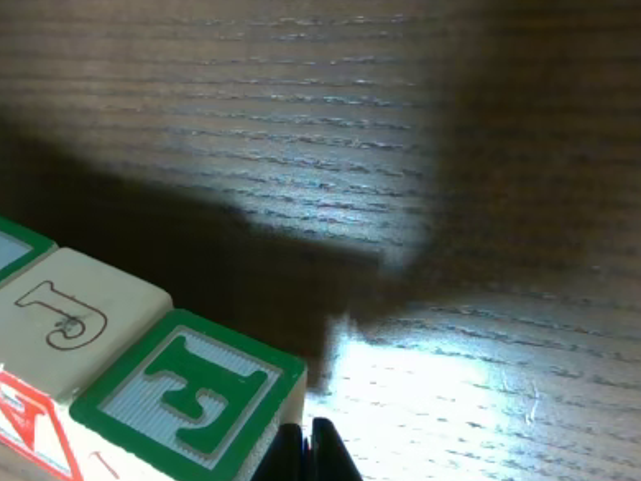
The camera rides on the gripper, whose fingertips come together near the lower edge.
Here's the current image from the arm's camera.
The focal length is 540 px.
The sideways correction needed to align the end effector with the green-bordered block at pixel (183, 404) is 1.8cm to the left.
To point right at the green-bordered block at pixel (183, 404), the image-frame shift for the gripper is up.
